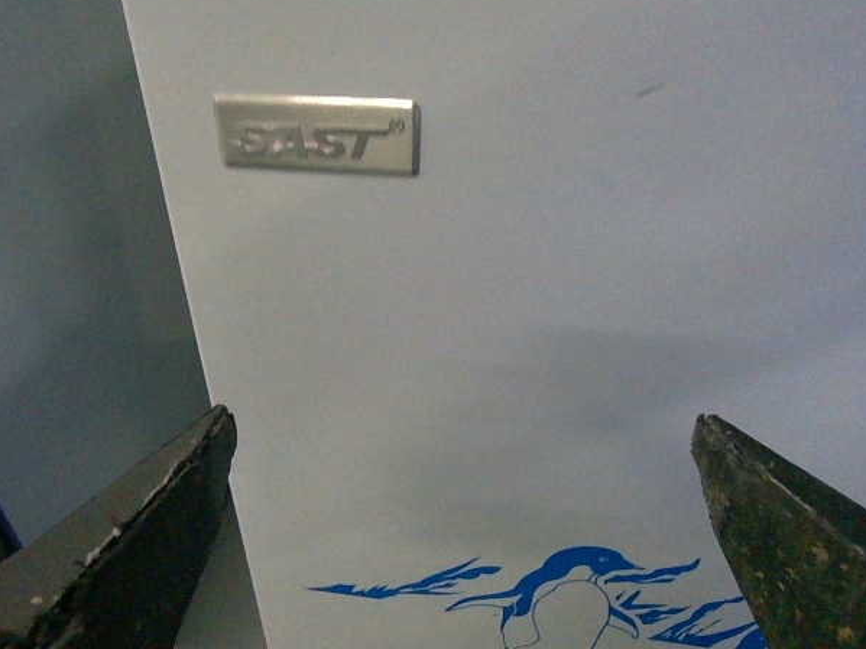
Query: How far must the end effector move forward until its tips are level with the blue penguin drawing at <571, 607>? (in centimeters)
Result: 9.8 centimeters
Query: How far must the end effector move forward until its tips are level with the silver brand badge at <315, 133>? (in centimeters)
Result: 11.5 centimeters
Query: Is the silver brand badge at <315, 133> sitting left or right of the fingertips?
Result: left
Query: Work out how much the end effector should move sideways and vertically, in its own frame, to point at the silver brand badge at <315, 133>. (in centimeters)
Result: 4.0 centimeters left, 2.5 centimeters up
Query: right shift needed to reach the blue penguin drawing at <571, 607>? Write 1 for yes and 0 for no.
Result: 1
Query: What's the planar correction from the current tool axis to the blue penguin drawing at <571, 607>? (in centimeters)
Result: 7.2 centimeters right, 20.5 centimeters down
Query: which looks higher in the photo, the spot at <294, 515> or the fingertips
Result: the fingertips
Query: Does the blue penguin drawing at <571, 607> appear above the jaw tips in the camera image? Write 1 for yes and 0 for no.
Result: 0
